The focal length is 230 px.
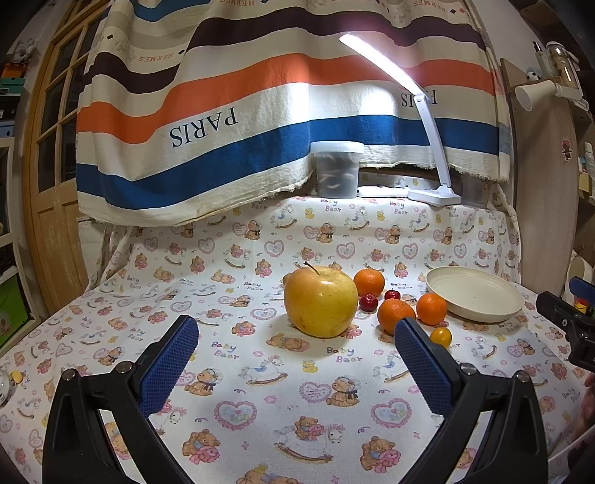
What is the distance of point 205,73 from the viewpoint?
30.0 cm

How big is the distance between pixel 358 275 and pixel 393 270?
0.114m

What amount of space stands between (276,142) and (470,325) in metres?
0.409

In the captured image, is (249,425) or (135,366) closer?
(135,366)

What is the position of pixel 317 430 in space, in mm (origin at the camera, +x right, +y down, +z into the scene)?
(17, 145, 136)

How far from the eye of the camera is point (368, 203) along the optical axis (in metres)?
0.405

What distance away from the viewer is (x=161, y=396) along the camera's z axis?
61 mm

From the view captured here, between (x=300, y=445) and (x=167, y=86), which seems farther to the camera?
(x=167, y=86)

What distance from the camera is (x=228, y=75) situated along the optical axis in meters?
0.321

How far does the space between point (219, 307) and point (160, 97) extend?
0.410 m

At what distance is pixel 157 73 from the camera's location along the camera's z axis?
1.076ft

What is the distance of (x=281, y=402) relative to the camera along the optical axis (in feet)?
0.544

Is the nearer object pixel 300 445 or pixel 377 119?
pixel 300 445

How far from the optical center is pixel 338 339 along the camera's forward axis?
0.253 meters

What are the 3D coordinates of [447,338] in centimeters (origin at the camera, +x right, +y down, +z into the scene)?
(16.7, 10.5, 20.3)

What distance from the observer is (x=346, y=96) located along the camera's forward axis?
0.407 metres

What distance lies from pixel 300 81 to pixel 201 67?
17.6 centimetres
